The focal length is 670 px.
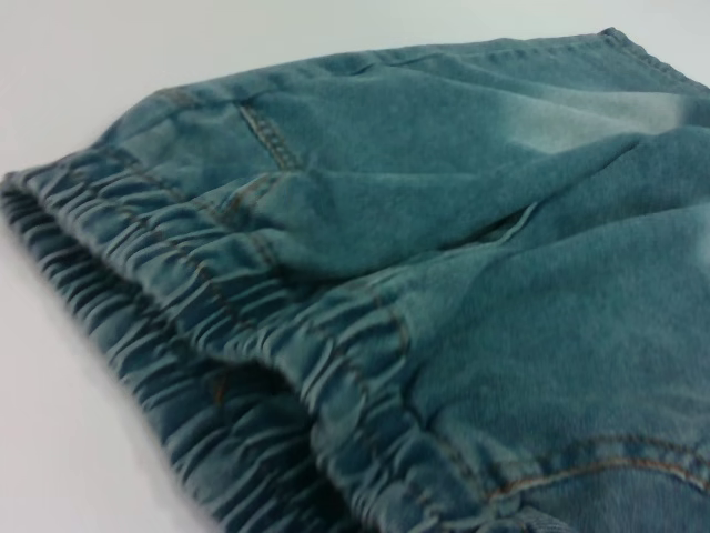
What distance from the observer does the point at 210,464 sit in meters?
0.197

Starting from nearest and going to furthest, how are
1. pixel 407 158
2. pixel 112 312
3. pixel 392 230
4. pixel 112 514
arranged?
pixel 112 514, pixel 112 312, pixel 392 230, pixel 407 158

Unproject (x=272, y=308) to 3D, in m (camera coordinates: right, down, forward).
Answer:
(-0.026, 0.013, 0.229)

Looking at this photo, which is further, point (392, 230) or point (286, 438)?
point (392, 230)

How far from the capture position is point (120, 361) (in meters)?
0.213

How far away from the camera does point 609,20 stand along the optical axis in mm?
594

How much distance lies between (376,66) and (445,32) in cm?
11.1

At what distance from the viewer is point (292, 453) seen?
0.203m

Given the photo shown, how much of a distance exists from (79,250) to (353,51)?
0.227 m

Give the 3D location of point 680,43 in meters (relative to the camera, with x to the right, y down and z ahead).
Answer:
(0.295, -0.200, 0.604)

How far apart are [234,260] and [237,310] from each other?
0.060 ft

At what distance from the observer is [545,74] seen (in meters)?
0.463

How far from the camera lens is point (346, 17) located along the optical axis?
450mm

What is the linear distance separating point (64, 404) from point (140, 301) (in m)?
0.041

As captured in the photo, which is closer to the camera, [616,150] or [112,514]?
[112,514]

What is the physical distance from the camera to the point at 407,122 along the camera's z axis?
35.2 centimetres

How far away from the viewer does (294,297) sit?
238 millimetres
